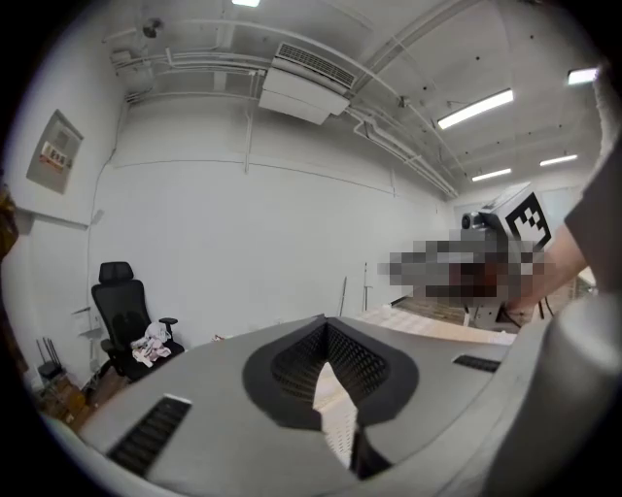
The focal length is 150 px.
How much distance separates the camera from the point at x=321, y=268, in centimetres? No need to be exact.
170 centimetres

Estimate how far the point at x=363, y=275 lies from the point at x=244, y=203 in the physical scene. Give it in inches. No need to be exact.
69 inches

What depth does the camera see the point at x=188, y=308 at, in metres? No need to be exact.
1.03 metres

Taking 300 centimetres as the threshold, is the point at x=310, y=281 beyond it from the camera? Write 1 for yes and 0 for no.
0

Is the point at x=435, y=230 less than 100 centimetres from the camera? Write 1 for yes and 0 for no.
0

